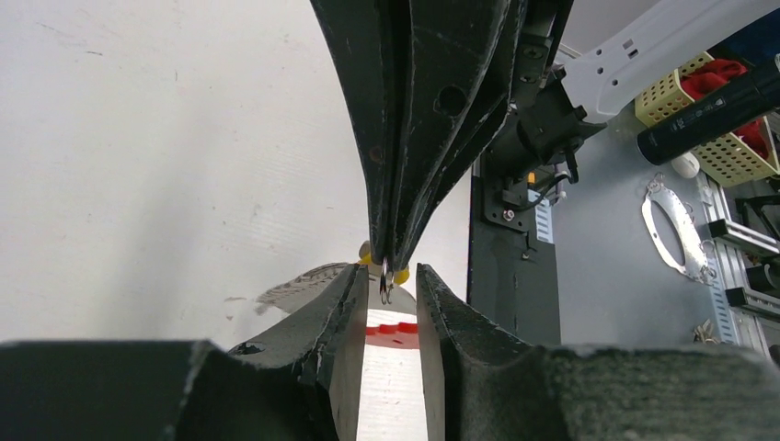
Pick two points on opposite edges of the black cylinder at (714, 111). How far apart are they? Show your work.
Physical size ≈ 6.4 cm
Edges: (706, 96), (726, 132)
Size in the image = √((726 - 706)² + (132 - 96)²) = 41 px
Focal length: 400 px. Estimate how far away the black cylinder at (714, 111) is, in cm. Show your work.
Distance from the camera = focal length × physical size / size in the image = 400 × 6.4 / 41 = 62.4 cm
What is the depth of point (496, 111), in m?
0.15
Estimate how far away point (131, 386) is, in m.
0.03
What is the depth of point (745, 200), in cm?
248.9
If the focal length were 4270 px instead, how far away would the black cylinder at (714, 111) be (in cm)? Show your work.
Distance from the camera = focal length × physical size / size in the image = 4270 × 6.4 / 41 = 666.5 cm
